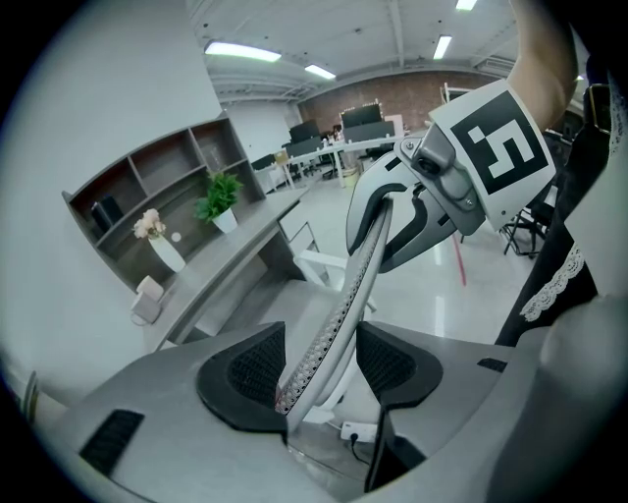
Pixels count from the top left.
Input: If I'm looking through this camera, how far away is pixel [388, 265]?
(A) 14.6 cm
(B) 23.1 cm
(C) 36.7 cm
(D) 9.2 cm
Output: (A) 14.6 cm
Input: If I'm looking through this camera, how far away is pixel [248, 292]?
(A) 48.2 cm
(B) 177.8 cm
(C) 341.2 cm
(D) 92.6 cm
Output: (D) 92.6 cm
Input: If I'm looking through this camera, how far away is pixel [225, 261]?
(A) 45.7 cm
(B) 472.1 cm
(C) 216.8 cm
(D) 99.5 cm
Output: (A) 45.7 cm
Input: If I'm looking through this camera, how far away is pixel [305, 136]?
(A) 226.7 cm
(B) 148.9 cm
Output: (A) 226.7 cm
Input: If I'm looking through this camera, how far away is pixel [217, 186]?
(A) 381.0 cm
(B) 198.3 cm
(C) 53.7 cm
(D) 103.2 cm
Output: (C) 53.7 cm
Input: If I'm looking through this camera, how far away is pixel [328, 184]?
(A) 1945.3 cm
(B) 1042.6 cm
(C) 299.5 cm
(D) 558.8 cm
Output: (C) 299.5 cm
